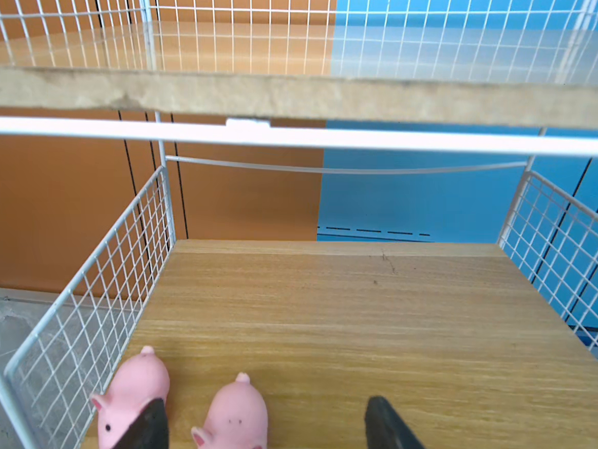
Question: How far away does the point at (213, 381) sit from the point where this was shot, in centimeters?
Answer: It's 20.0 centimeters away.

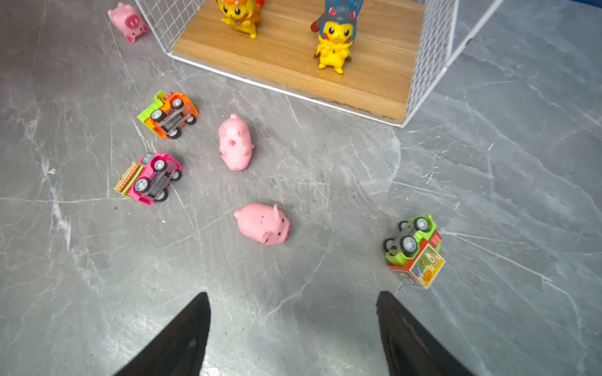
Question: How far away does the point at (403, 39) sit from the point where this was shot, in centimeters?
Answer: It's 26.9 centimeters away.

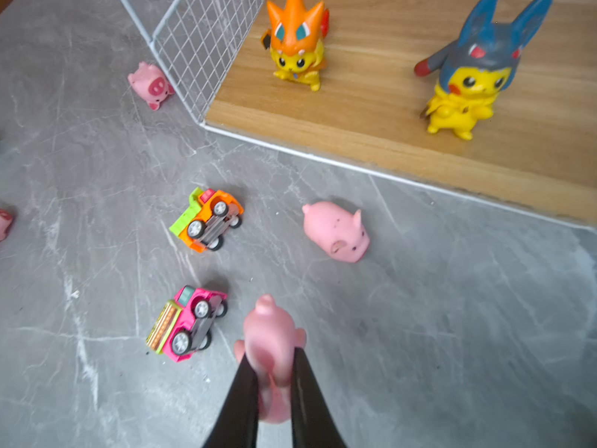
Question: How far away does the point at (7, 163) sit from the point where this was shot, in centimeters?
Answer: It's 24.6 centimeters away.

